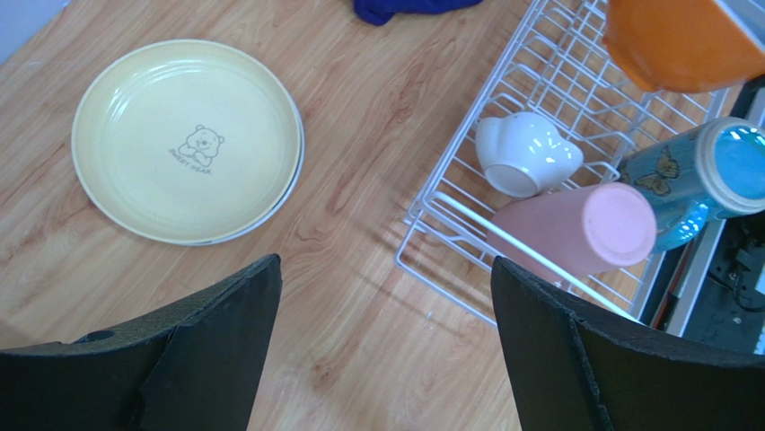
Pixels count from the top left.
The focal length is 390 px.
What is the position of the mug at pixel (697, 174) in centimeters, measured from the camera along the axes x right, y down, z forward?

(25.4, -3.7, 31.6)

